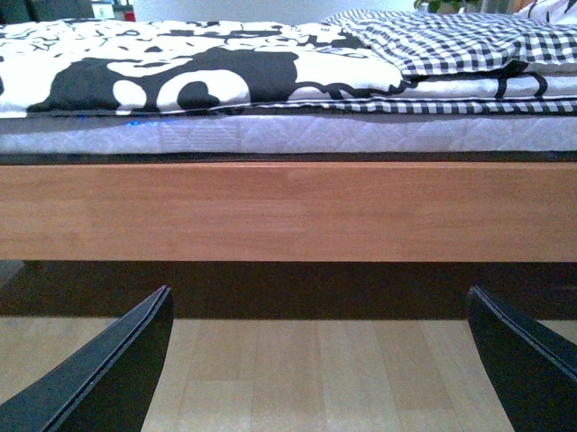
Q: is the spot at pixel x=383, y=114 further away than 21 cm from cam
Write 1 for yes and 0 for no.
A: 1
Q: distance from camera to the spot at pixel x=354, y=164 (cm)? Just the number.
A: 48.5
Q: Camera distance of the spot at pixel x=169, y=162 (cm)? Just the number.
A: 48.6
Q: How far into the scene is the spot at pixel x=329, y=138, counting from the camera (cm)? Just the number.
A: 48.4
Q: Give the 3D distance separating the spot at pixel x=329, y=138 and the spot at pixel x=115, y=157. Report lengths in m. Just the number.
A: 0.293
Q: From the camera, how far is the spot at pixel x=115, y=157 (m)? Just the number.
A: 0.489
